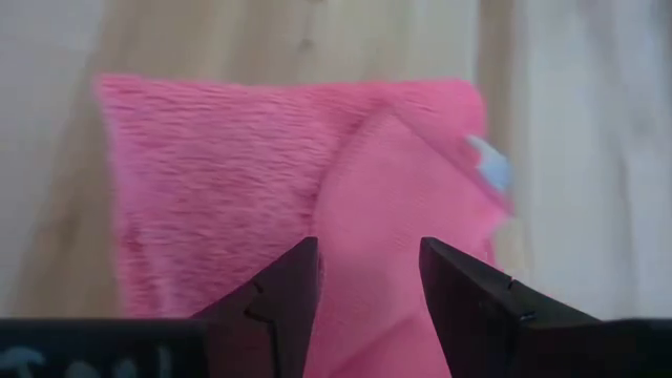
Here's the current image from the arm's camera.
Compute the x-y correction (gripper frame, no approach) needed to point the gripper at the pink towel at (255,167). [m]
Left by 0.038 metres / up by 0.023 metres
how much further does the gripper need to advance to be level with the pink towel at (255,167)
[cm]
~1.5 centimetres
